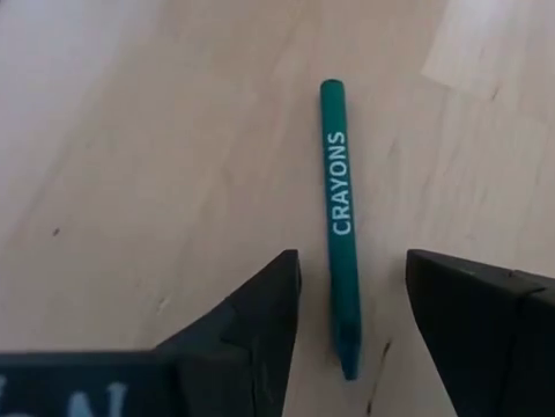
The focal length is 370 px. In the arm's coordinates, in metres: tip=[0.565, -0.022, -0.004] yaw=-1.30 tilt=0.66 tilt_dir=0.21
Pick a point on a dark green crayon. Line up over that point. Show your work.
Dark green crayon: at (340, 209)
Where the gripper would land: (359, 269)
Gap right in the picture: about -0.006 m
Gap up in the picture: about 0.017 m
Picture right, in the arm's axes = (cos(yaw), sin(yaw)) = (cos(-1.30), sin(-1.30)) = (0.267, -0.964)
Picture up, in the arm's axes = (-sin(yaw), cos(yaw)) = (0.964, 0.267)
Move = gap right * picture right + gap up * picture up = -0.006 * (0.267, -0.964) + 0.017 * (0.964, 0.267) = (0.015, 0.010) m
Goal = tip + move = (0.565, -0.022) + (0.015, 0.010) = (0.580, -0.012) m
Distance to move = sqrt(0.015^2 + 0.010^2) = 0.018 m
Lined up already (within 0.02 m)? 0.018 < 0.02, so yes
